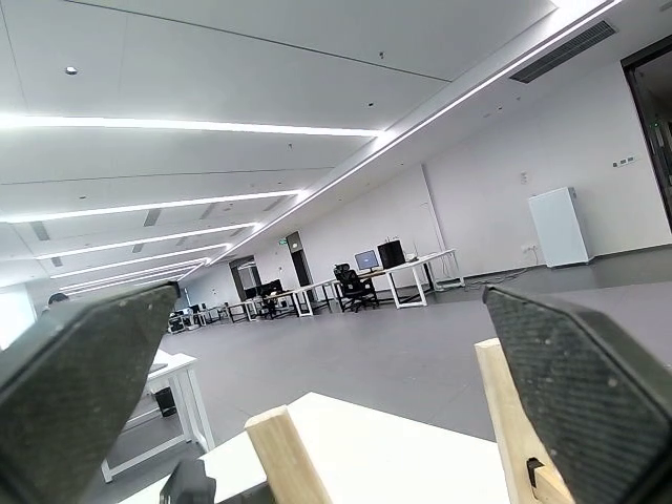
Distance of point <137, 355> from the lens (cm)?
7.6 centimetres.

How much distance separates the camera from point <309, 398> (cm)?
84.2 centimetres.

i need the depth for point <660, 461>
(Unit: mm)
43 millimetres.

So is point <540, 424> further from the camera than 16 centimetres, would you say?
No.

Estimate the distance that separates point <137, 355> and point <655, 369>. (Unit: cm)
10.1 centimetres.

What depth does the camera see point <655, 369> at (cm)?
4.9 centimetres.

